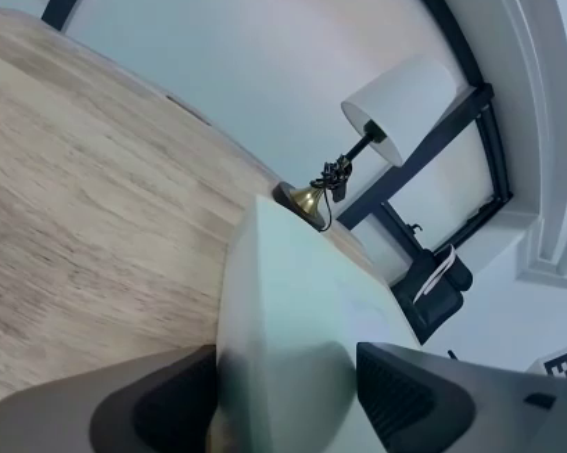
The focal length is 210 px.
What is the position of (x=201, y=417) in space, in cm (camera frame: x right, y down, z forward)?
(-3.1, 7.0, 5.7)

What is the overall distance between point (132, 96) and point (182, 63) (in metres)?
0.53

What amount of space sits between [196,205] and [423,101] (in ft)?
1.15

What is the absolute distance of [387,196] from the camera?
98.1 centimetres

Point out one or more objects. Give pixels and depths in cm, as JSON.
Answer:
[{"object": "folder", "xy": [290, 334], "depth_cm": 8.0}]

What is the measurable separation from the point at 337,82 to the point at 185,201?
82.1 cm

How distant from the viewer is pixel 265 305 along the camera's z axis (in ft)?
0.27

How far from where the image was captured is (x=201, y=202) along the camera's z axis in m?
0.21

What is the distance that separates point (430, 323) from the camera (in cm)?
105.6

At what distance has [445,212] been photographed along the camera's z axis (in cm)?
115.5

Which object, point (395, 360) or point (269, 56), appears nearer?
point (395, 360)

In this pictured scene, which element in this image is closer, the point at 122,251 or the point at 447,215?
the point at 122,251

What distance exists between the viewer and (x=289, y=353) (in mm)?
72

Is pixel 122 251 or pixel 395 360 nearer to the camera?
pixel 395 360

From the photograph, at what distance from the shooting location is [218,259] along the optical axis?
0.17 meters

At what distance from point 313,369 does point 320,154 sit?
0.91 metres

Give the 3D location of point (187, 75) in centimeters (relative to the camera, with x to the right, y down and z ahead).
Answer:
(-34.8, -55.8, 65.3)

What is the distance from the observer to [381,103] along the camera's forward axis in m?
0.27
